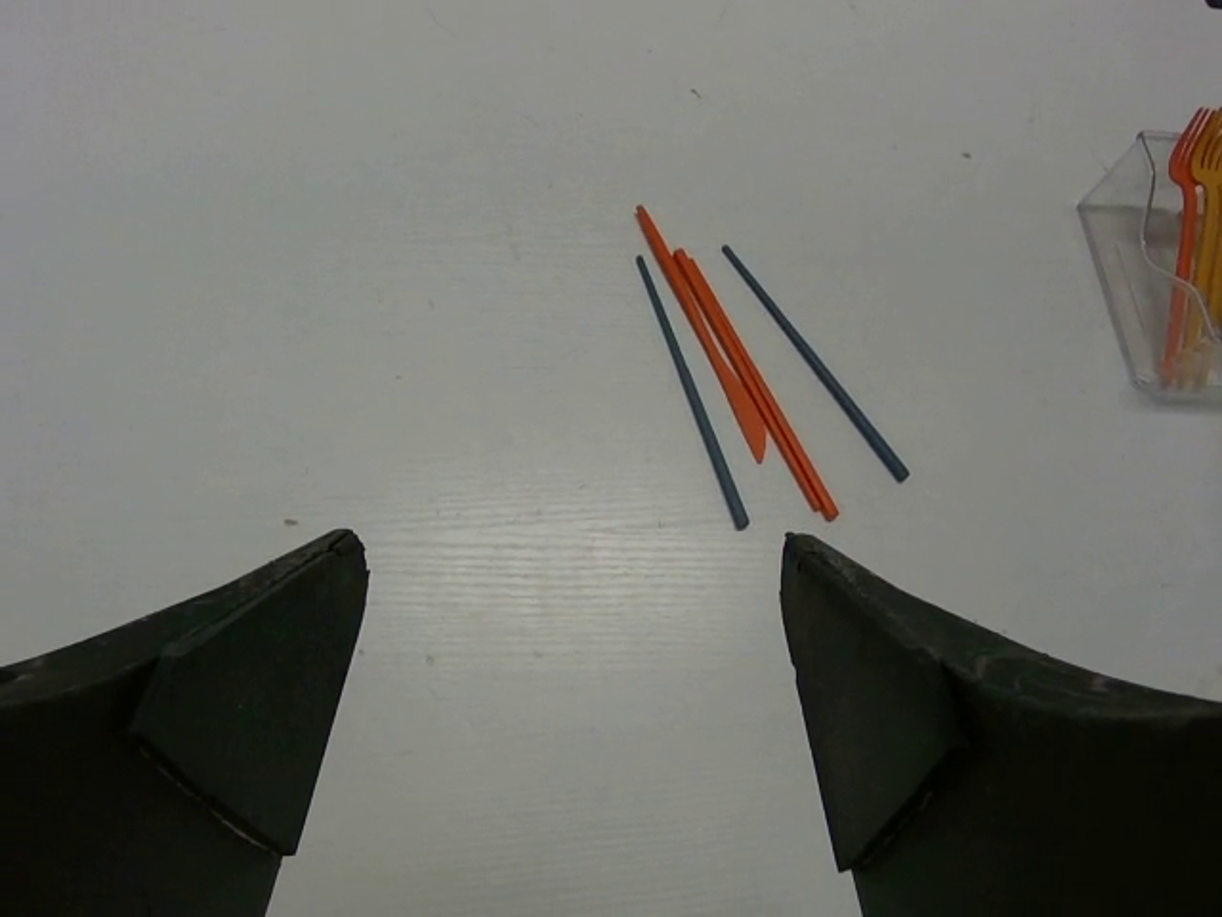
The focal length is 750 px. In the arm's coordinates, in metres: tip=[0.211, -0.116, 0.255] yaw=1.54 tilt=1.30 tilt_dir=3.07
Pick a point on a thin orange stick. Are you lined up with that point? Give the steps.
Thin orange stick: at (808, 478)
Where the gripper would land if lowered vertically: (520, 695)
Error right in the picture ≈ 0.160 m
Error up in the picture ≈ 0.122 m
Picture right, in the arm's axes = (cos(yaw), sin(yaw)) = (cos(1.54), sin(1.54)) = (0.031, 1.000)
Picture up, in the arm's axes = (-sin(yaw), cos(yaw)) = (-1.000, 0.031)
Move = error right × picture right + error up × picture up = 0.160 × (0.031, 1.000) + 0.122 × (-1.000, 0.031) = (-0.117, 0.164) m
Goal = tip + move = (0.211, -0.116) + (-0.117, 0.164) = (0.094, 0.048) m
Length of the move = √((-0.117)² + 0.164²) = 0.201 m
Lined up (within 0.02 m)? 0.201 ≥ 0.02, so no
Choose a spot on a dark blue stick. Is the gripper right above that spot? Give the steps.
Dark blue stick: at (833, 386)
Where the gripper would land if lowered vertically: (520, 695)
Error right in the picture ≈ 0.182 m
Error up in the picture ≈ 0.183 m
Picture right, in the arm's axes = (cos(yaw), sin(yaw)) = (cos(1.54), sin(1.54)) = (0.031, 1.000)
Picture up, in the arm's axes = (-sin(yaw), cos(yaw)) = (-1.000, 0.031)
Move = error right × picture right + error up × picture up = 0.182 × (0.031, 1.000) + 0.183 × (-1.000, 0.031) = (-0.177, 0.188) m
Goal = tip + move = (0.211, -0.116) + (-0.177, 0.188) = (0.034, 0.072) m
Length of the move = √((-0.177)² + 0.188²) = 0.258 m
Lined up (within 0.02 m)? 0.258 ≥ 0.02, so no
